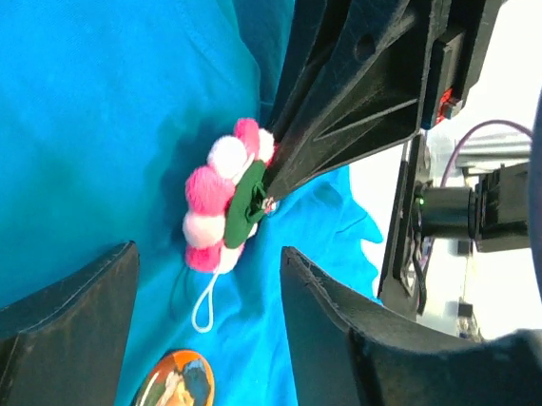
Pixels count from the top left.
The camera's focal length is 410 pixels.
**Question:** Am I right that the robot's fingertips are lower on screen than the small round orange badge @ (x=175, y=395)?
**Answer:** no

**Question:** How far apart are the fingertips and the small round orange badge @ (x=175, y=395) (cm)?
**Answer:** approx 6.2 centimetres

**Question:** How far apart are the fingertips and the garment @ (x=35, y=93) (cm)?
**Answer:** approx 7.6 centimetres

